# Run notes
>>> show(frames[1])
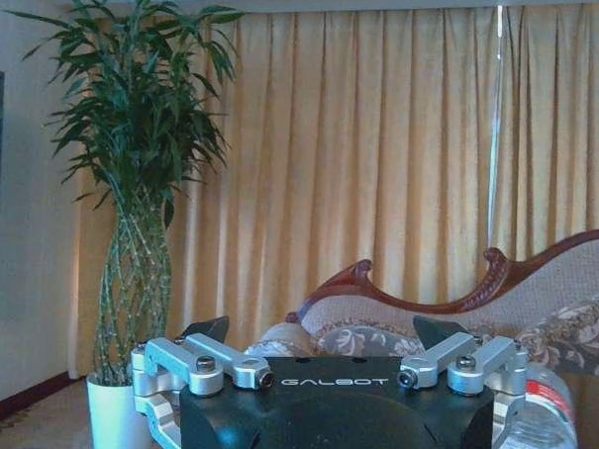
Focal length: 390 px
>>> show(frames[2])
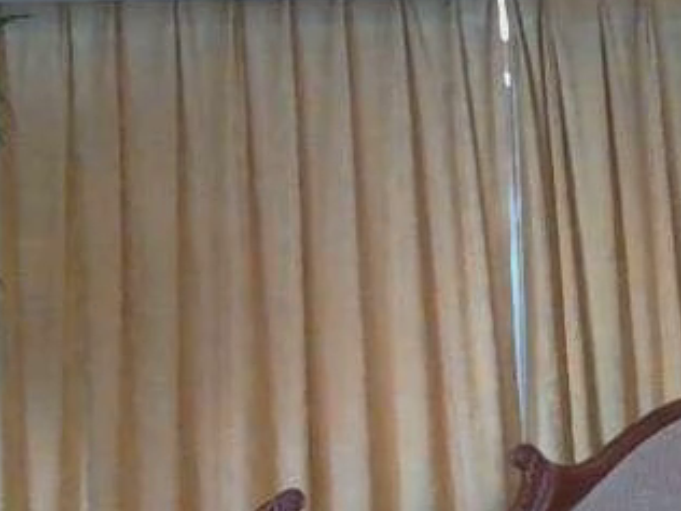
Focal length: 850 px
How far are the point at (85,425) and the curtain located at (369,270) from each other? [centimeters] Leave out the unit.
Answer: 95
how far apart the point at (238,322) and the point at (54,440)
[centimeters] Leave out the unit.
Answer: 63
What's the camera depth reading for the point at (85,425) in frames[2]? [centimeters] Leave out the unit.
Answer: 240
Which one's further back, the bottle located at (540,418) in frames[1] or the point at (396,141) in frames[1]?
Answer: point at (396,141) in frames[1]
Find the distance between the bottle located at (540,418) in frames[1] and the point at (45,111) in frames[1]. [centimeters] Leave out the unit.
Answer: 260
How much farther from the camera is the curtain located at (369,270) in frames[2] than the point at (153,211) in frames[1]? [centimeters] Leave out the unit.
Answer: 78
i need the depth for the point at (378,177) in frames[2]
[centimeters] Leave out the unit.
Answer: 261
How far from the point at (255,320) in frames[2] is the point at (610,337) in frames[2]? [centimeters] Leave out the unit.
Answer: 108
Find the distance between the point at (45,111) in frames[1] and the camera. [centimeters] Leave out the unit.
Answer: 219
